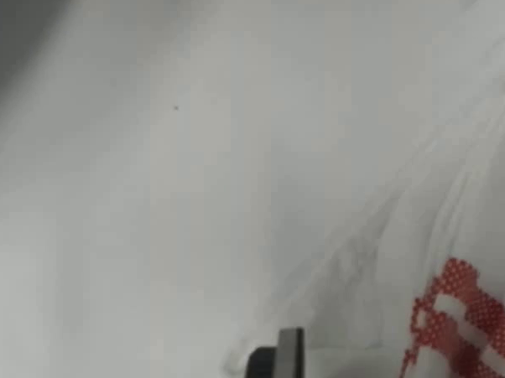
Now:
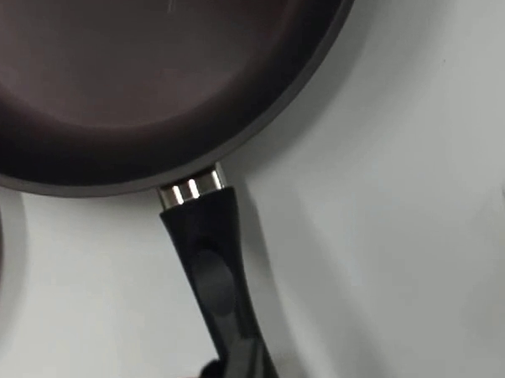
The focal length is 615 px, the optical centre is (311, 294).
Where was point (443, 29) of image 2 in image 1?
[176, 59]
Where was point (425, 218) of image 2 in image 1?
[90, 377]
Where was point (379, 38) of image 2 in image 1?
[61, 45]
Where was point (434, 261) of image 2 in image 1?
out of view
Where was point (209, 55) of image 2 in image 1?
out of view
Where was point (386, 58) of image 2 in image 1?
[68, 82]
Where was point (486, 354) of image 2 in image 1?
out of view
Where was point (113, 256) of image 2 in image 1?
out of view
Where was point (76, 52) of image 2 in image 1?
out of view
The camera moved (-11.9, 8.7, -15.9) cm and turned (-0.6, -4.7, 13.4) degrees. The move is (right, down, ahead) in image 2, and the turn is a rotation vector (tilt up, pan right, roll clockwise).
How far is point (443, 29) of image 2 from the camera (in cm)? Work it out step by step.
Match in image 1: (176, 59)
Lens distortion: small
Without the rotation = (176, 59) rotated by (0.6, 4.7, -13.4) degrees = (177, 87)
Disparity in x = 177 - 443 = -266 px
Pixels from centre = 177 - 311 = -134 px
Depth = (focal length · move right - pixels from centre · move ahead) / disparity = (615 · (-11.9) - (-134) · (-15.9)) / (-266) = (-7318.5 - 2130.6) / (-266) = -9449.1 / (-266) = 35.5 cm
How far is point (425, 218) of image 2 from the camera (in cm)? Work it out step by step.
Match in image 1: (90, 377)
Lens distortion: small
Without the rotation = (90, 377) rotated by (0.6, 4.7, -13.4) degrees = (169, 410)
Disparity in x = 169 - 425 = -256 px
Pixels from centre = 169 - 311 = -142 px
Depth = (focal length · move right - pixels from centre · move ahead) / disparity = (615 · (-11.9) - (-142) · (-15.9)) / (-256) = (-7318.5 - 2257.8) / (-256) = -9576.3 / (-256) = 37.4 cm
